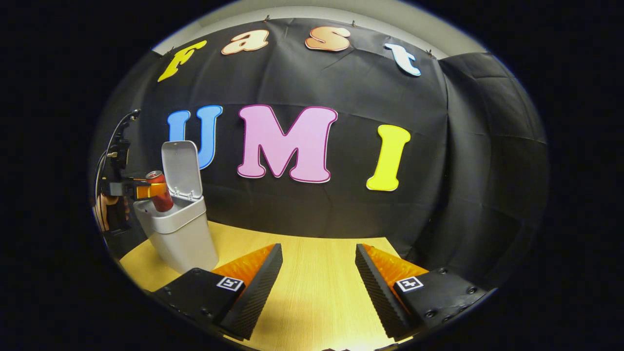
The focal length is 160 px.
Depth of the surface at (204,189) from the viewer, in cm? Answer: 58.3 cm
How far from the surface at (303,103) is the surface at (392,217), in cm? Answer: 66.6 cm
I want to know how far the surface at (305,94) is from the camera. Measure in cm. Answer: 46.5 cm
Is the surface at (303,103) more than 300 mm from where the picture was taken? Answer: Yep
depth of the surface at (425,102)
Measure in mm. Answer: 485 mm
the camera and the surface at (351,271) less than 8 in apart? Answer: Nope
